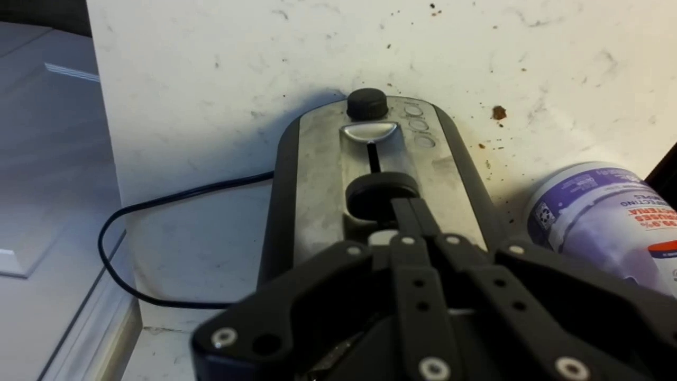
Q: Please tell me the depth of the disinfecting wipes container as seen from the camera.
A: 0.308m.
